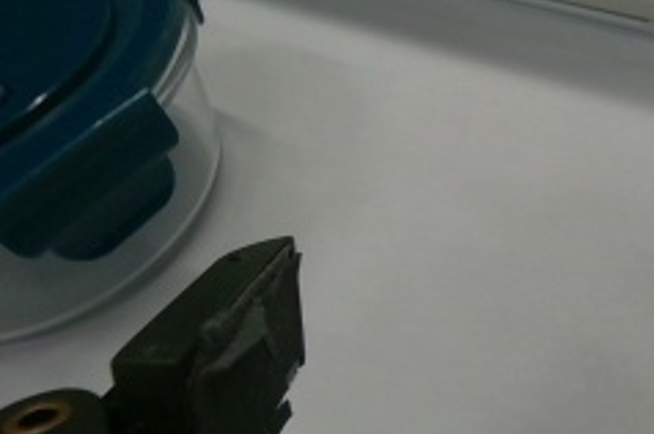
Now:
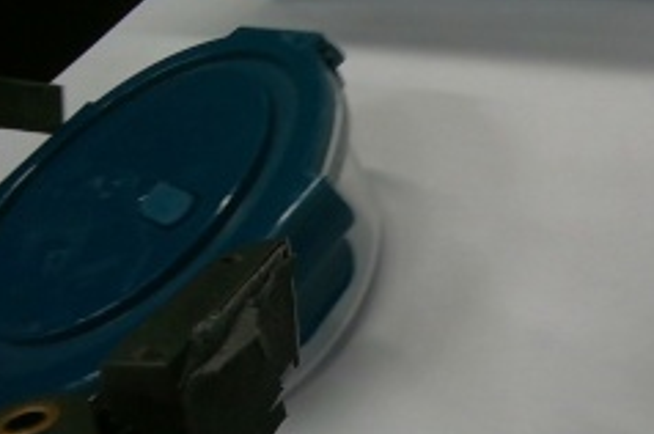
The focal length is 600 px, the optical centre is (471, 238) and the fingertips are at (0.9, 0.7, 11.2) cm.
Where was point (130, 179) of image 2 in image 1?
out of view
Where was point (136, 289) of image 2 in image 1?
out of view
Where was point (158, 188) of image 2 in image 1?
out of view
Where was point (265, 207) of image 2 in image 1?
[83, 111]
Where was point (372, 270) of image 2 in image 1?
[202, 201]
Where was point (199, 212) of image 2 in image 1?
[8, 105]
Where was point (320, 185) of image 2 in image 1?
[145, 98]
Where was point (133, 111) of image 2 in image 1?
out of view
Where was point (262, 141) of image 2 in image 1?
[95, 49]
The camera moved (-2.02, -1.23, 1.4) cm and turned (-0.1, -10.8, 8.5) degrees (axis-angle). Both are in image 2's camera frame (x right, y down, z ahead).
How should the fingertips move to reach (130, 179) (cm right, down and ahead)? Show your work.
Match in image 1: out of view, so can't triangulate
Depth ~ 18.9 cm
Right of the camera = (x - centre x) * depth / focal length = (130 - 471) * 18.9 / 600 = -10.7 cm
Down from the camera = (y - centre y) * depth / focal length = (179 - 238) * 18.9 / 600 = -1.9 cm
From the fingertips = (right, down, depth) - fingertips = (-10.7, -1.9, 18.9) - (0.9, 0.7, 11.2) = (-11.6, -2.6, 7.7) cm
Between the fingers? no
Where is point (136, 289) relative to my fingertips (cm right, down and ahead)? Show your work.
Match in image 1: out of view, so can't triangulate
Depth ~ 15.7 cm
Right of the camera = (x - centre x) * depth / focal length = (136 - 471) * 15.7 / 600 = -8.8 cm
Down from the camera = (y - centre y) * depth / focal length = (289 - 238) * 15.7 / 600 = 1.3 cm
From the fingertips = (right, down, depth) - fingertips = (-8.8, 1.3, 15.7) - (0.9, 0.7, 11.2) = (-9.7, 0.6, 4.5) cm
Between the fingers? no
